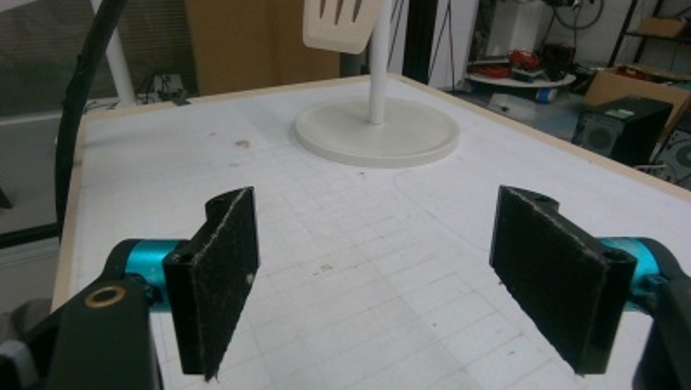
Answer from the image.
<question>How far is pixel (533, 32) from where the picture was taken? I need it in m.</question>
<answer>2.939 m.</answer>
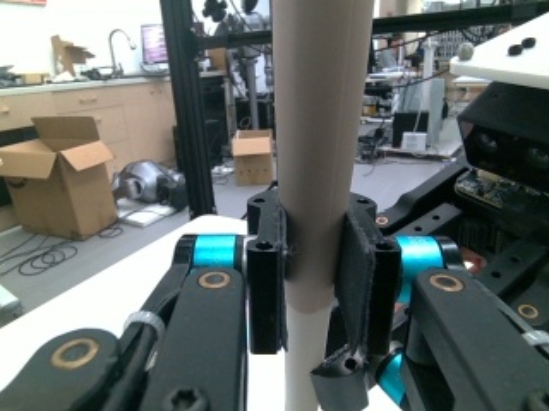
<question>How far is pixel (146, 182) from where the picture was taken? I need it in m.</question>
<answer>2.434 m.</answer>
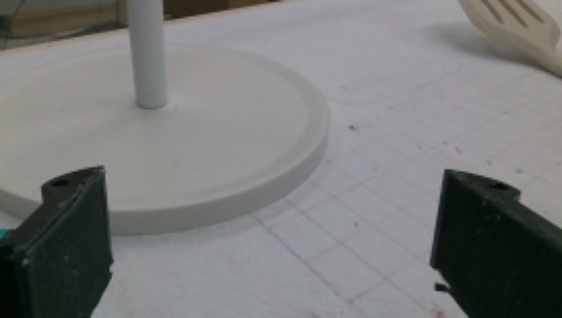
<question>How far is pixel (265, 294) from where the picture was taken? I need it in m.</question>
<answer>0.165 m.</answer>
